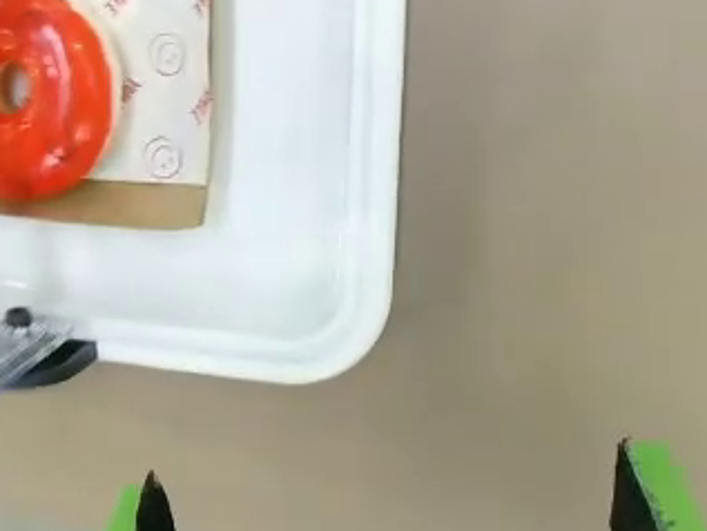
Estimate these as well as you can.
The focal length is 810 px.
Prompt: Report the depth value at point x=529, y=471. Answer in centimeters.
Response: about 36.7 centimeters

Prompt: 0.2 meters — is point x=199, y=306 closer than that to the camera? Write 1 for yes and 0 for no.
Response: 0

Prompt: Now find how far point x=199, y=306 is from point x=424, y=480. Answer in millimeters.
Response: about 134 millimeters

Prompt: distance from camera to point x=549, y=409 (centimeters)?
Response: about 35.6 centimeters

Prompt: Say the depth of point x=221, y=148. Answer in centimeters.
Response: about 33.4 centimeters

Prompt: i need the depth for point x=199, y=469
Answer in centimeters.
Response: about 39.2 centimeters

